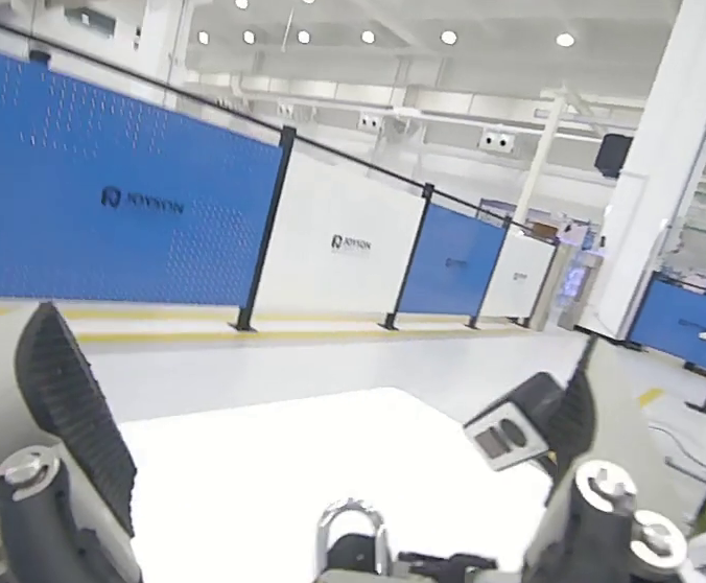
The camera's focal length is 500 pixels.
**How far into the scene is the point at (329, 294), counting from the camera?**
3.36m

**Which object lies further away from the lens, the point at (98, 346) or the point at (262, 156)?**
the point at (262, 156)

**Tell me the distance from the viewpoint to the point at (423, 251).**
3.93m

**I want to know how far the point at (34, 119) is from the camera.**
1.85m

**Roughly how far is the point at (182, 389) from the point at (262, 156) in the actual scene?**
1.30m

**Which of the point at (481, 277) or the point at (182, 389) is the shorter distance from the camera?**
the point at (182, 389)

